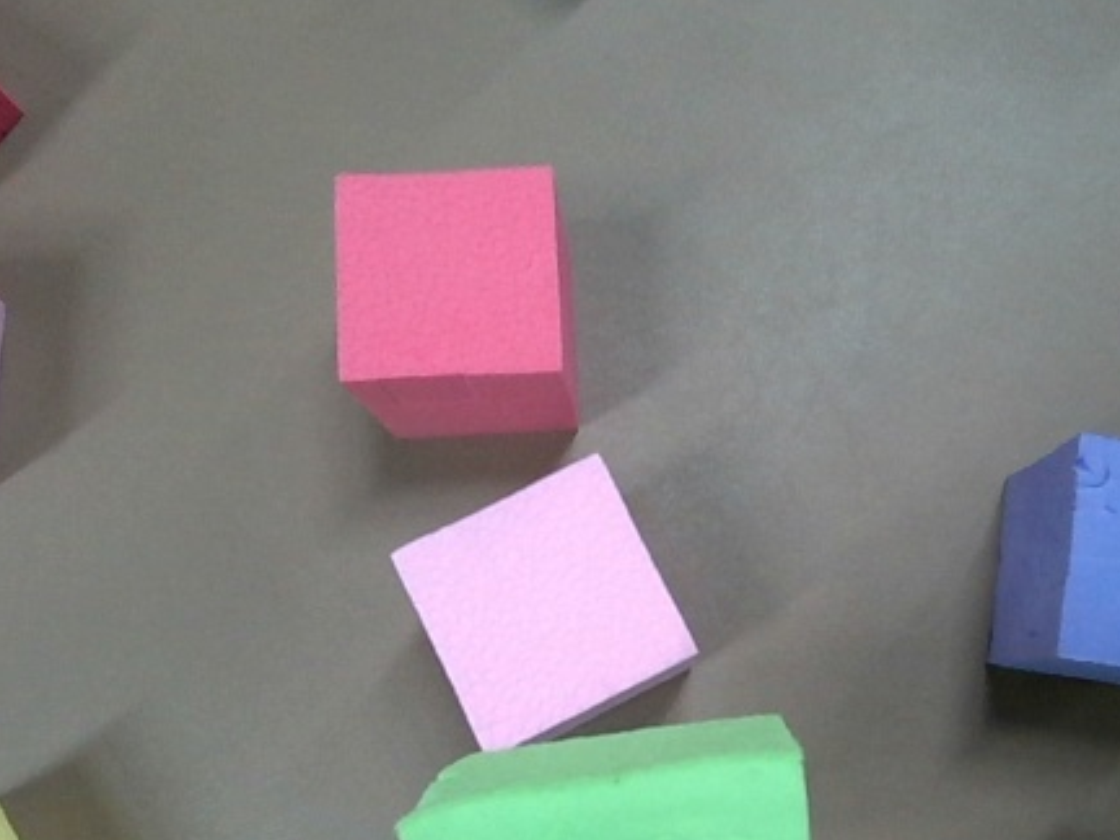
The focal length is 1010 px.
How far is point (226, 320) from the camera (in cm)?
33.0
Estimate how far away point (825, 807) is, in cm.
31.2
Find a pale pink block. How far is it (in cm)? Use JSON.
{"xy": [545, 610], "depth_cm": 25.8}
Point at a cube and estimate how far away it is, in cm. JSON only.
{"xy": [455, 273], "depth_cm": 27.3}
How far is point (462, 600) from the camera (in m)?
0.258
